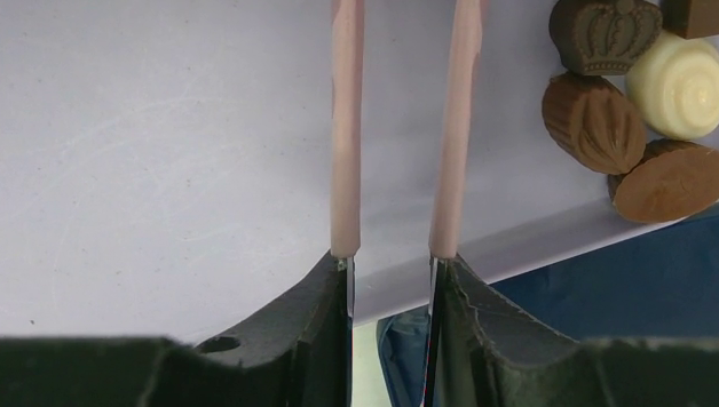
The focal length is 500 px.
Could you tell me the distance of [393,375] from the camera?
0.198 m

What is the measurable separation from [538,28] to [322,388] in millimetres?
114

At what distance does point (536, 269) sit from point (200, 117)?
0.126m

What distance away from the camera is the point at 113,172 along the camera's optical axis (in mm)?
153

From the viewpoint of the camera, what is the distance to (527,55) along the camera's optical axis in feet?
0.464

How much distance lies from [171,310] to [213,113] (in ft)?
0.246

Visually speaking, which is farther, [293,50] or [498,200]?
[498,200]

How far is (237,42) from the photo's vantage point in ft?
0.449

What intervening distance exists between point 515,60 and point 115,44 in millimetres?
111

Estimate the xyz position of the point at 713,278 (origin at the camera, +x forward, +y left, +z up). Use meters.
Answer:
(0.188, -0.143, -0.030)

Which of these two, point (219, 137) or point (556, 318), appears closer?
point (219, 137)

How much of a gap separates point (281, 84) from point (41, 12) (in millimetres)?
62

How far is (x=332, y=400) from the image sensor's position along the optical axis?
93 millimetres

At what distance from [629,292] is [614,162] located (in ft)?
0.237

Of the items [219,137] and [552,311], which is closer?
[219,137]

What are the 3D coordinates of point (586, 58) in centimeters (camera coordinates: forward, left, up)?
(12.9, -6.2, 3.9)

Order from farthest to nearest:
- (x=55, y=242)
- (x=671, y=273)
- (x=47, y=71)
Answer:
(x=671, y=273) > (x=55, y=242) > (x=47, y=71)

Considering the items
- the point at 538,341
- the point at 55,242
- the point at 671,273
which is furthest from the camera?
the point at 671,273

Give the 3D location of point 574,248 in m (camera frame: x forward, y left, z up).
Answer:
(0.167, -0.075, -0.016)

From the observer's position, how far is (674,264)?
18.3cm

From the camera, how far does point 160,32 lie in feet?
0.442

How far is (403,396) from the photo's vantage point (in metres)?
0.206

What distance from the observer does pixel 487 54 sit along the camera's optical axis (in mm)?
141
